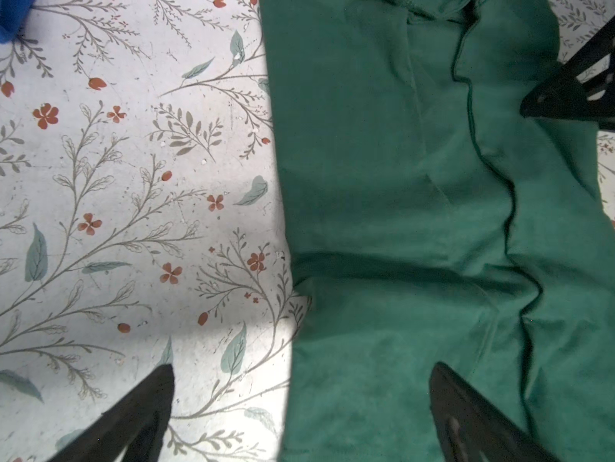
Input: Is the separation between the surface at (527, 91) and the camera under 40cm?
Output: Yes.
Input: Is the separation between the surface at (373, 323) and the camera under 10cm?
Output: No.
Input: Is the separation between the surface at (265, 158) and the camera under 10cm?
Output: No.
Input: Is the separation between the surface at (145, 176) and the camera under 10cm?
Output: No.
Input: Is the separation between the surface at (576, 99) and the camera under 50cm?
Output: Yes.
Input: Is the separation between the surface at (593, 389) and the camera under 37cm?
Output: Yes.
